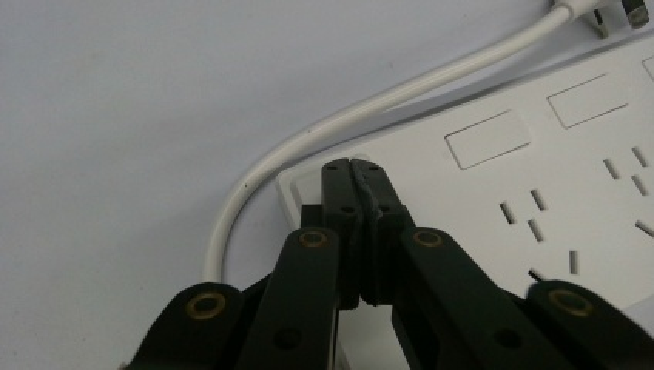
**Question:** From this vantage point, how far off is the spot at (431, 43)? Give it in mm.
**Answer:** Approximately 158 mm.

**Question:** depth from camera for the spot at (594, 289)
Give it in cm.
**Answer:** I'd say 11.0 cm.

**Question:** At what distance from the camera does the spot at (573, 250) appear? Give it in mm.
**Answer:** 113 mm or so.

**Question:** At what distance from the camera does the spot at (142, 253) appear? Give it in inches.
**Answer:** Looks like 5.2 in.

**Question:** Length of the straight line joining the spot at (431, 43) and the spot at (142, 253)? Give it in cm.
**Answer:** The distance is about 15.6 cm.

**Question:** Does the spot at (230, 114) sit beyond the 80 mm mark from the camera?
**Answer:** Yes

